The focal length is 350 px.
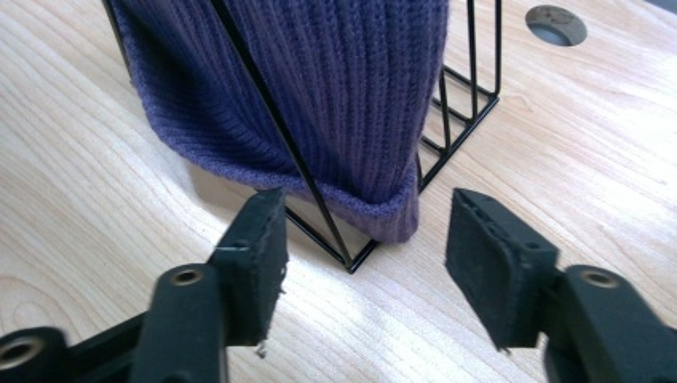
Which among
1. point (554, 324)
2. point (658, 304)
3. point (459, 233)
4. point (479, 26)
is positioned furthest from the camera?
point (479, 26)

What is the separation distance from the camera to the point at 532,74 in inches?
9.94

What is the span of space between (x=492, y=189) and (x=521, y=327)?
0.149m

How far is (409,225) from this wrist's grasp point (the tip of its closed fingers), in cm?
5.9

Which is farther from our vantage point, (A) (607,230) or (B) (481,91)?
(B) (481,91)

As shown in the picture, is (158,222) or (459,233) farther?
(158,222)

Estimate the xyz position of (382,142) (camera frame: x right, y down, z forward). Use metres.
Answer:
(0.015, -0.016, 0.118)

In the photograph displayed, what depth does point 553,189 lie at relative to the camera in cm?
20.9

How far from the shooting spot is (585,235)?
0.646 ft

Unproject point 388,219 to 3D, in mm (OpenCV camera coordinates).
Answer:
(21, 12, 144)

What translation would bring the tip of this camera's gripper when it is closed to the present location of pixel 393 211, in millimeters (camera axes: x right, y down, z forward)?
(13, 2, 27)

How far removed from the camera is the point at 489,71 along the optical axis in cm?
25.1

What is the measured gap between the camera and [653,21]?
0.944 feet

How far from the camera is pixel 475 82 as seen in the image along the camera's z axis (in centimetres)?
21.9

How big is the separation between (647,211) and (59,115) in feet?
1.200

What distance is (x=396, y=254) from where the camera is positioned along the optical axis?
187mm

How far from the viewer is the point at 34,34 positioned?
0.811 ft

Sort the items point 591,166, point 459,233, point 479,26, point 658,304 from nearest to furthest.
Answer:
point 459,233, point 658,304, point 591,166, point 479,26

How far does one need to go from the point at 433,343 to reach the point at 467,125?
13.6 cm

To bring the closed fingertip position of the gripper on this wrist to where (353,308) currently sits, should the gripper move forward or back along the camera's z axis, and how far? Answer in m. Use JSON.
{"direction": "forward", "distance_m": 0.061}

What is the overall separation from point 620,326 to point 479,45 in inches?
10.10

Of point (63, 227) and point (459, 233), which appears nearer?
point (459, 233)

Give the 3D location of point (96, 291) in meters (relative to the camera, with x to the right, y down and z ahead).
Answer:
(-0.120, 0.050, 0.171)

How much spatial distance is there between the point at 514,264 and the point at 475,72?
179 mm

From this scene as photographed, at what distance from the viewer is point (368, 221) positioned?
0.482 ft

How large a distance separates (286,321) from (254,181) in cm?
7.1

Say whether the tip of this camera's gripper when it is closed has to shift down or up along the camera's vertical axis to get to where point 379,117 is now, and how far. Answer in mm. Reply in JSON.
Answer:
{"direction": "up", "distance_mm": 30}
